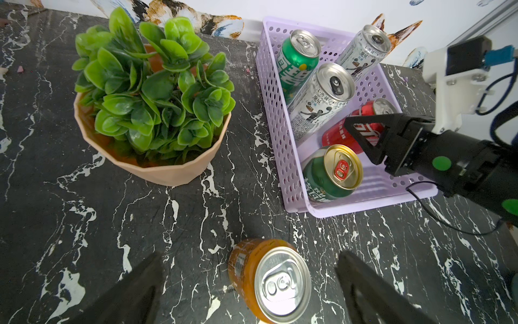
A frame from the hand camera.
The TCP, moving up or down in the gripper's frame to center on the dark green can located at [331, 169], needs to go 0.8 inches down.
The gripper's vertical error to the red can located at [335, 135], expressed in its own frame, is 1.0 inches down.
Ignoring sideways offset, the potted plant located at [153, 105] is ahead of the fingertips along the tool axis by 3.5 inches.
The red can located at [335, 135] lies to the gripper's right.
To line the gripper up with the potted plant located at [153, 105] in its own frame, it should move 3.2 inches left and 2.2 inches up.
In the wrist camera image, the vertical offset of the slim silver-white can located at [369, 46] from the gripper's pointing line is 4.2 inches up.
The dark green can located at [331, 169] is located 6.2 inches from the end effector's fingertips.
